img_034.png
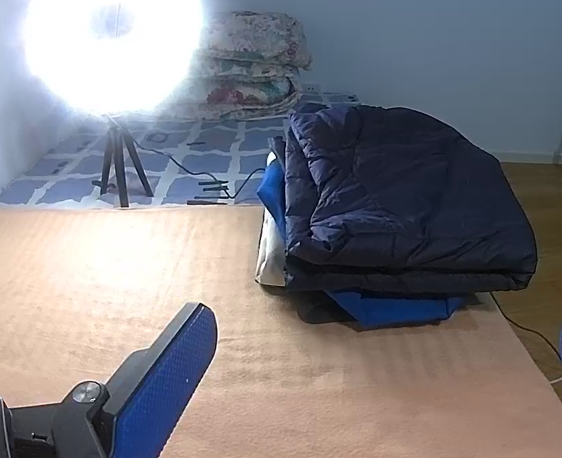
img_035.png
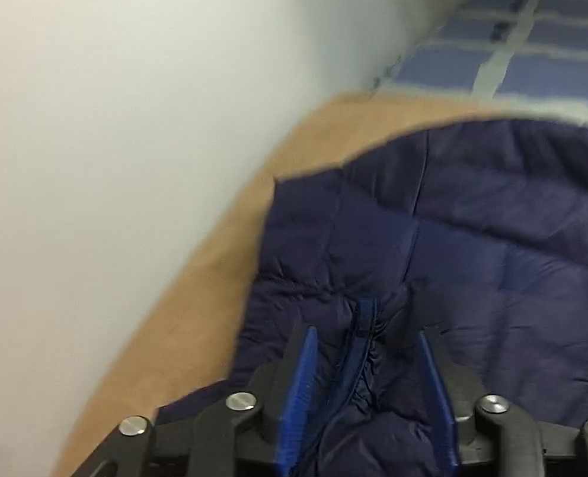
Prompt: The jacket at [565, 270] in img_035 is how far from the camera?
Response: Approximately 0.157 meters.

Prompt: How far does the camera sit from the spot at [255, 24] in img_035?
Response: The depth is 0.309 meters.

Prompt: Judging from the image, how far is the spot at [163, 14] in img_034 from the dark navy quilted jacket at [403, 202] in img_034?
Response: Straight line: 0.533 meters.

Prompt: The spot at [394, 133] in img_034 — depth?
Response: Close to 0.560 meters.

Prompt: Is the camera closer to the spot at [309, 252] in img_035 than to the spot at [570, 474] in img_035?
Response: No

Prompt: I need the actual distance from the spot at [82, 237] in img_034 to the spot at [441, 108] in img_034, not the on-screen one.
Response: I'd say 1.620 meters.

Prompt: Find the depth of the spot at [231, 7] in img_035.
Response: About 0.287 meters.

